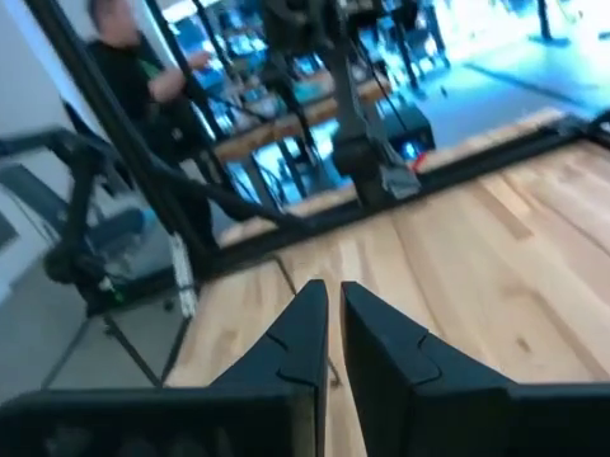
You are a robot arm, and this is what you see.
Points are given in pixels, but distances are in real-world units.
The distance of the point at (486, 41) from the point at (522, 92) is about 156.1 cm.
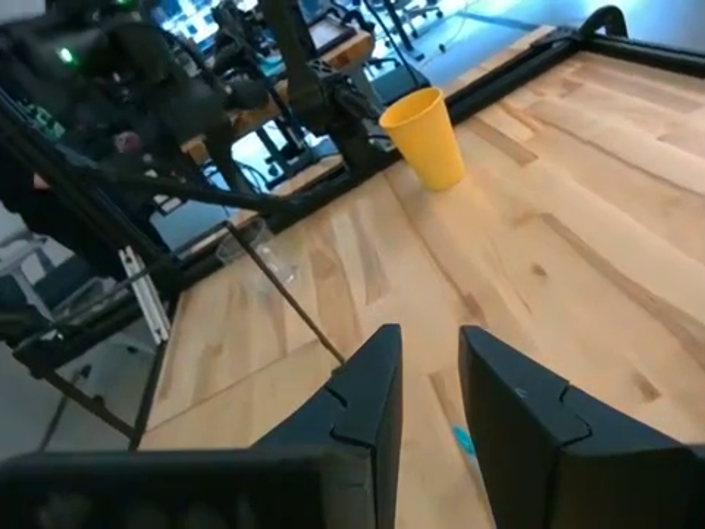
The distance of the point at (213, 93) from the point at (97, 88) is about 10.3 cm.
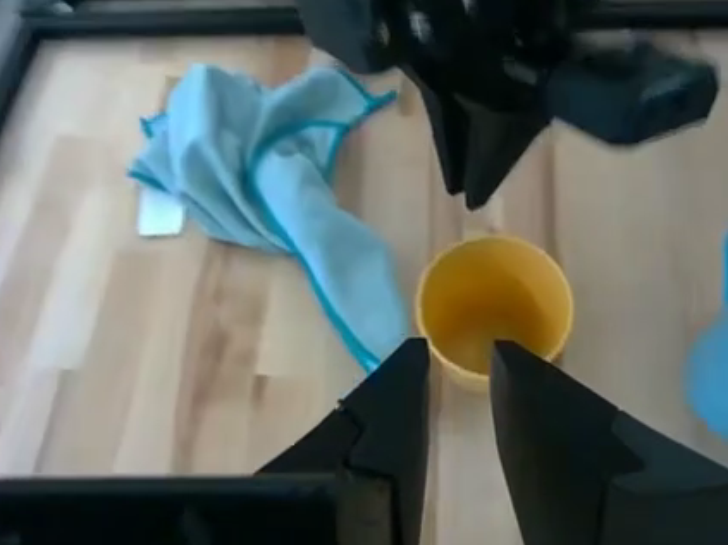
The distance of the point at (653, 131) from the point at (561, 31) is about 5.6 cm.
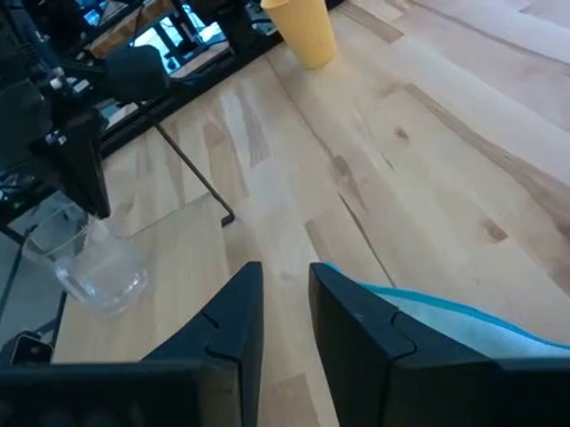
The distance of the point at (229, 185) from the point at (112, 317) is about 20.6 cm.
